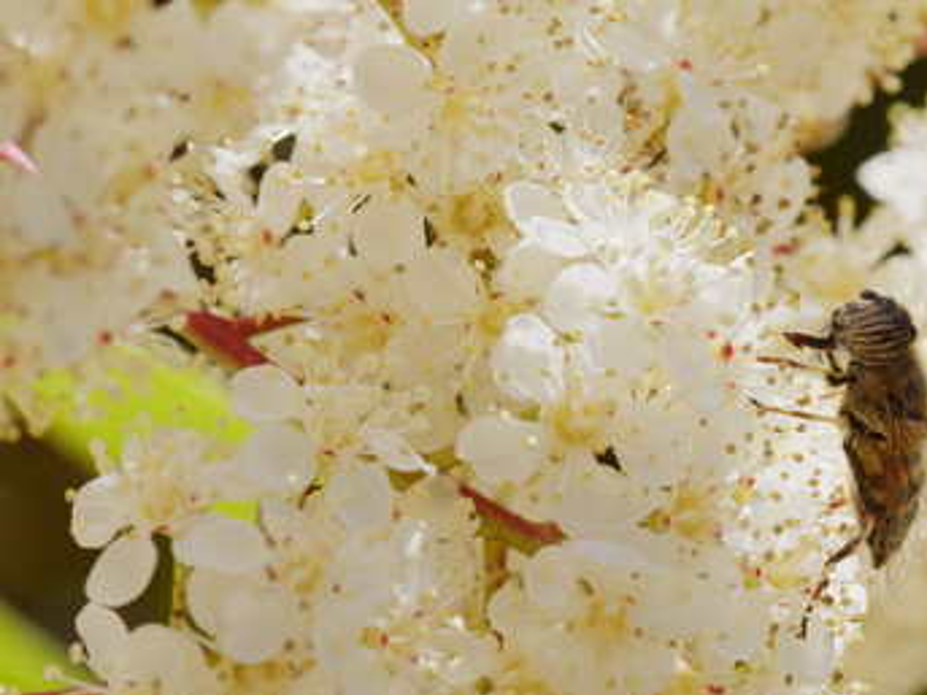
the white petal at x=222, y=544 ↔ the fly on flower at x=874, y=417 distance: 25mm
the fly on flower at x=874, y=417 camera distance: 120mm
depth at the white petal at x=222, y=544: 109mm
